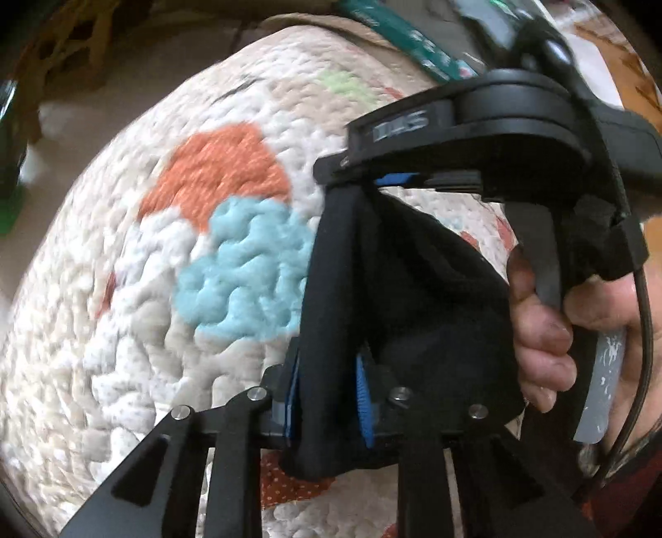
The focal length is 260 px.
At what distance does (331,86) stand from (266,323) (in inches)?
10.18

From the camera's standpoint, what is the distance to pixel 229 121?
0.488 ft

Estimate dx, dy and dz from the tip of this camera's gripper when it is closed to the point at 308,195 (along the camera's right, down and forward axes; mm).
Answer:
(-13, -89, 30)

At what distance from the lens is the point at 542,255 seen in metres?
0.072

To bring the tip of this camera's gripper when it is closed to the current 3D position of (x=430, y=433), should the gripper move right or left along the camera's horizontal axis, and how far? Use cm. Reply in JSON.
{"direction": "right", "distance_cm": 2.8}

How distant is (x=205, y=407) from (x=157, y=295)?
0.055 meters

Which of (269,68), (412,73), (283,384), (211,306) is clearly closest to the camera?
(283,384)

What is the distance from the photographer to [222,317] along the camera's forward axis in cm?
11.0

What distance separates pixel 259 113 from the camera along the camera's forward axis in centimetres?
16.3

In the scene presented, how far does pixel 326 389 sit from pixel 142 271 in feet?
0.324

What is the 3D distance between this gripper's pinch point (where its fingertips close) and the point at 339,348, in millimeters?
31

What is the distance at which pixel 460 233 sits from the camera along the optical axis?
299 millimetres

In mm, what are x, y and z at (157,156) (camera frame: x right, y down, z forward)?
(-108, -76, 120)

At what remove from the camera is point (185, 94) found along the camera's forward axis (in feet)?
0.518

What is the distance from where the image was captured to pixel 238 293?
0.118 m

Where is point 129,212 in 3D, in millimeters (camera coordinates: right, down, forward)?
(-107, -35, 103)

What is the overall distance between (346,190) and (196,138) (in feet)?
0.351

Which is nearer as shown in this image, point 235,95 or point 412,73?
point 235,95

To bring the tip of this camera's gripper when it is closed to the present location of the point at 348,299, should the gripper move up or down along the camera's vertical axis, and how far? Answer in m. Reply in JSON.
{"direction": "up", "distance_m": 0.026}

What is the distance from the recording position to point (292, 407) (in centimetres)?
7.5

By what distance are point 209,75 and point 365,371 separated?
0.943 feet

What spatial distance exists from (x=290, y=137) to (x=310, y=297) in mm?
129

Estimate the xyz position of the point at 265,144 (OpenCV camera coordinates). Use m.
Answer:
(-0.044, -0.092, 0.155)

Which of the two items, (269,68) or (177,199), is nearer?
(177,199)

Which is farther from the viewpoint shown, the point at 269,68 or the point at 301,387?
the point at 269,68

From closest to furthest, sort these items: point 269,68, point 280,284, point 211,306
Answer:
1. point 211,306
2. point 280,284
3. point 269,68

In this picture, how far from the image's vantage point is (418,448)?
52 mm
